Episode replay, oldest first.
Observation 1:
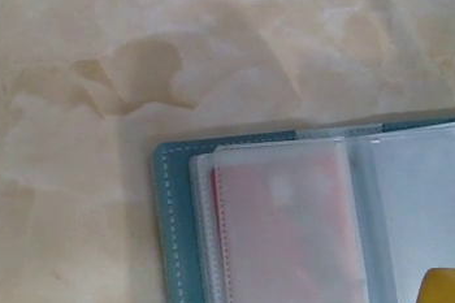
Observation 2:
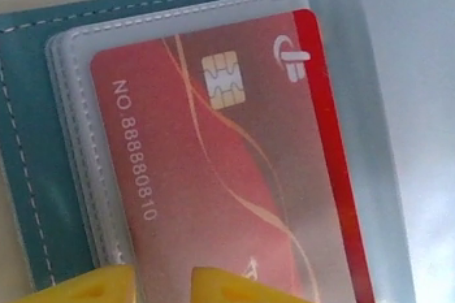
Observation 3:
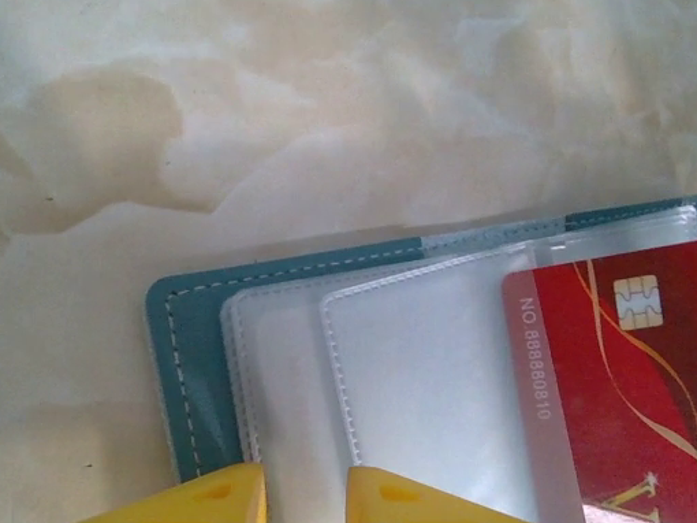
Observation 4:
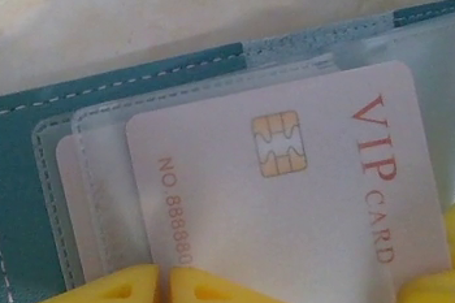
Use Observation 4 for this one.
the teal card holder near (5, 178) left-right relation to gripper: left
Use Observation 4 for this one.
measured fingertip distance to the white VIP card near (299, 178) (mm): 33
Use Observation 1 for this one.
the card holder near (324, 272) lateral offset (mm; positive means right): 57
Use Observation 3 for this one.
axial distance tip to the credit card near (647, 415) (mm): 22
